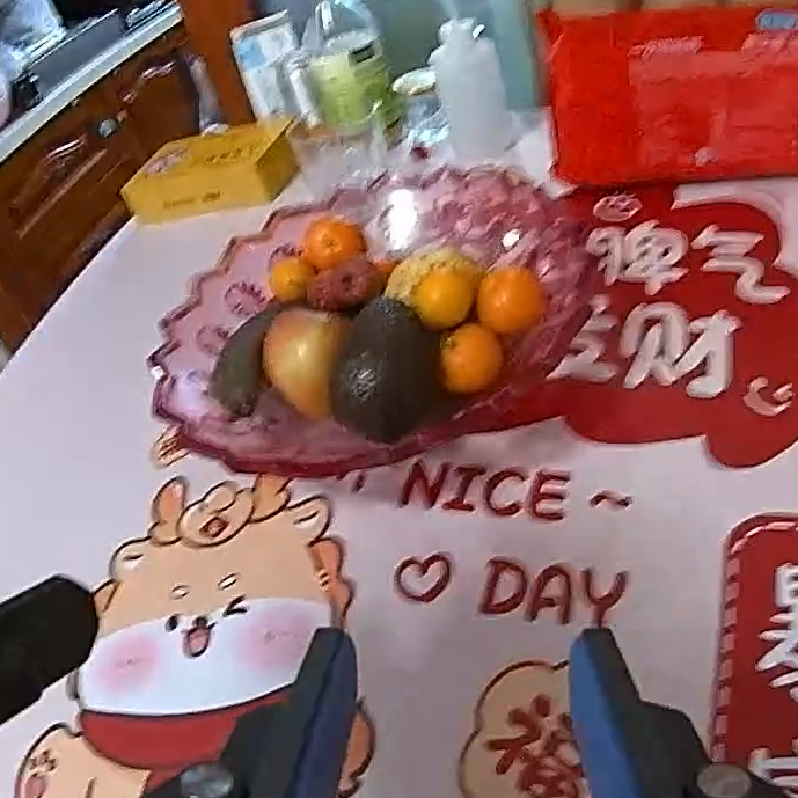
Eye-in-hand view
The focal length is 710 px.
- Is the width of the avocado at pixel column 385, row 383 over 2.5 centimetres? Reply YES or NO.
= YES
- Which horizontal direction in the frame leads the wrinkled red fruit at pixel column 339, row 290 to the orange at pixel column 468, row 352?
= right
